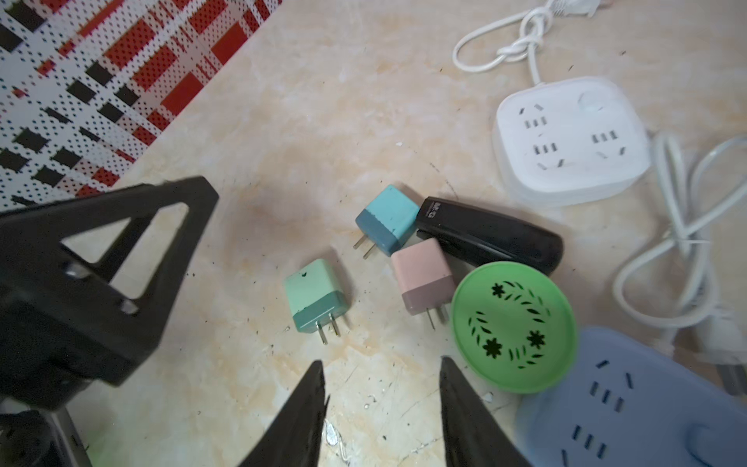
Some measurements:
<question>If the hand keeps moving straight where it points, how far until the fingertips are level with the pink plug at column 423, row 274? Roughly is fine.</question>
<answer>about 99 millimetres</answer>
<question>Advance the TCP 50 millimetres along its approach direction: would it remain short of the mint-green plug at column 315, row 297? (yes/no)</question>
<answer>yes</answer>
<question>Is the white power strip positioned less than 100 millimetres from the arm's fingertips? (yes/no)</question>
<answer>no</answer>
<question>Is the mint-green plug at column 315, row 297 right of the gripper or left of it?</question>
<answer>left</answer>
<question>Work out how far left or right the pink plug at column 423, row 274 is from the claw. Roughly is fine.</question>
<answer>36 millimetres to the right</answer>
